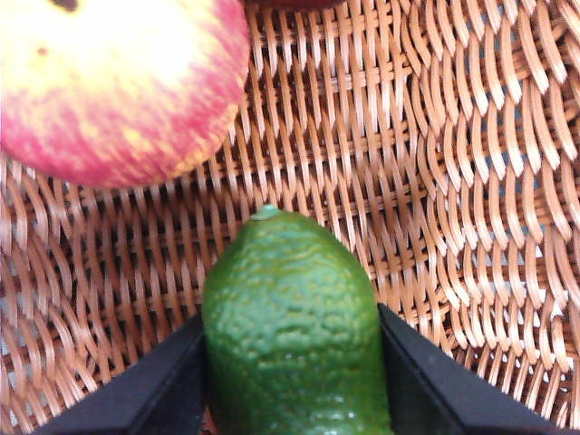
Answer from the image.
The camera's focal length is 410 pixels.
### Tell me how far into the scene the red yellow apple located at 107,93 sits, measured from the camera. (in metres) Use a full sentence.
The red yellow apple located at 107,93 appears at a camera distance of 0.082 meters.

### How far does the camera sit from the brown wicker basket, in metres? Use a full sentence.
From the look of it, the brown wicker basket is 0.149 meters from the camera.

